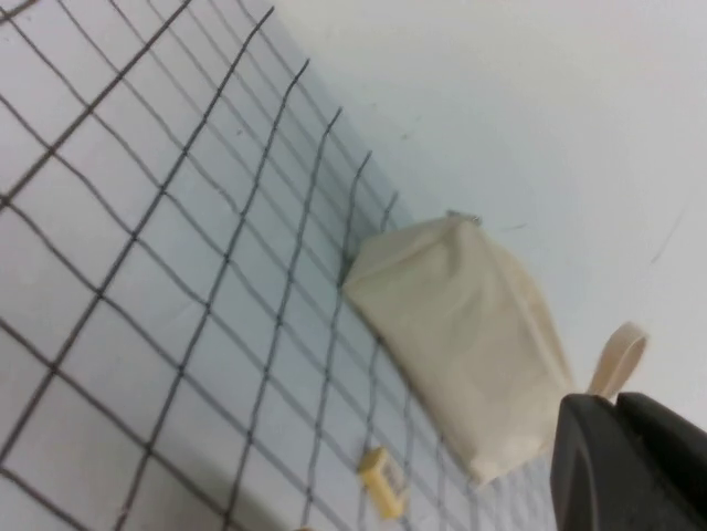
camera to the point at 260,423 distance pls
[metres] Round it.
About 0.32 m.
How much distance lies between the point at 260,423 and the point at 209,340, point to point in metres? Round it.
About 0.05 m, straight-line.
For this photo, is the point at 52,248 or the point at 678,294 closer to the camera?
Pretty sure it's the point at 52,248.
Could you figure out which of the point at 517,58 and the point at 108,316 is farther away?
The point at 517,58, by depth.
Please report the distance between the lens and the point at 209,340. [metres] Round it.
That's 0.31 m.
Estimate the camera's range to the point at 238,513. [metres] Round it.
I'd estimate 0.28 m.
